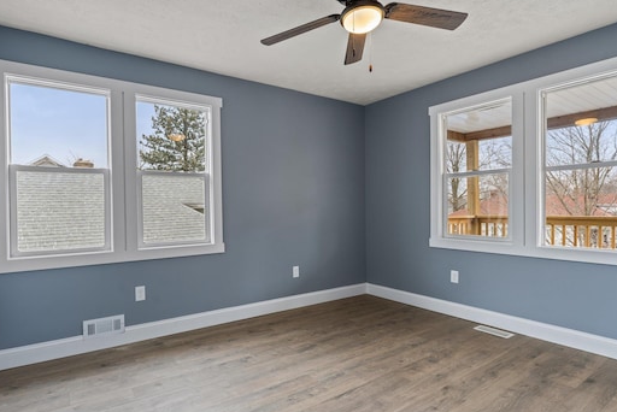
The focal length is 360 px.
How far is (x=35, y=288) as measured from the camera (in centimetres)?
263

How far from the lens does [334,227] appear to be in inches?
185

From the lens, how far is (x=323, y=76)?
386 cm

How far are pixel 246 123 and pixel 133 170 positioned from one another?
1321 millimetres

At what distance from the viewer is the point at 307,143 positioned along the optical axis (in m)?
4.43

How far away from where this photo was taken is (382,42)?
10.2ft

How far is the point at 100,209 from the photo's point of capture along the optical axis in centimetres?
297

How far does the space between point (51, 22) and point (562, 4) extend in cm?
363

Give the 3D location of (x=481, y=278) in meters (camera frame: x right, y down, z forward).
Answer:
(1.74, 0.74, 3.81)

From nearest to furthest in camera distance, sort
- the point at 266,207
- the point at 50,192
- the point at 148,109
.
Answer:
the point at 50,192 → the point at 148,109 → the point at 266,207

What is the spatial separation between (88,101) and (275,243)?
91.9 inches

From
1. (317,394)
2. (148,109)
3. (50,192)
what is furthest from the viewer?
(148,109)

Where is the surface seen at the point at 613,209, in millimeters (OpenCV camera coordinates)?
(2459, 26, 3134)

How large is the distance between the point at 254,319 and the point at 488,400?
2.24m

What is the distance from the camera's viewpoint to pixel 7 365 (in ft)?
8.19

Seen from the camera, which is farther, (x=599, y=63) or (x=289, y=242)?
(x=289, y=242)

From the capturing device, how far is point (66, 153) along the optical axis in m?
2.82

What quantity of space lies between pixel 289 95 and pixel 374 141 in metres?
1.34

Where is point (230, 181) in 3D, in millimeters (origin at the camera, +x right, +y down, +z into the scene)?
(-836, -262, 3755)

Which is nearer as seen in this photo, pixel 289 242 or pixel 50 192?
pixel 50 192

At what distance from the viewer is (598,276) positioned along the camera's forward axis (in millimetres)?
3094

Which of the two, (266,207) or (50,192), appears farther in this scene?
(266,207)

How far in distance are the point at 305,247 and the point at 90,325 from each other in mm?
2408
